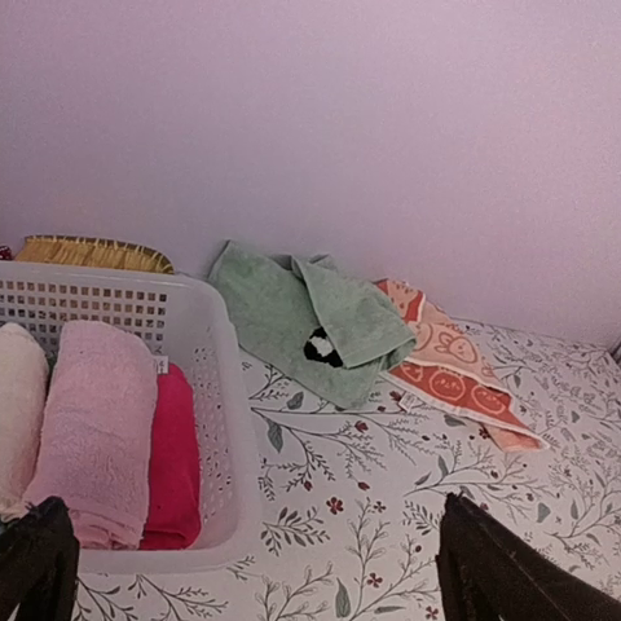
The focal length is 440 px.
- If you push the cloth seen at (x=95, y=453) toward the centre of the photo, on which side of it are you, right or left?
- Left.
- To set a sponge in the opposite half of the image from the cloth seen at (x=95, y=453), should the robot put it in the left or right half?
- Right.
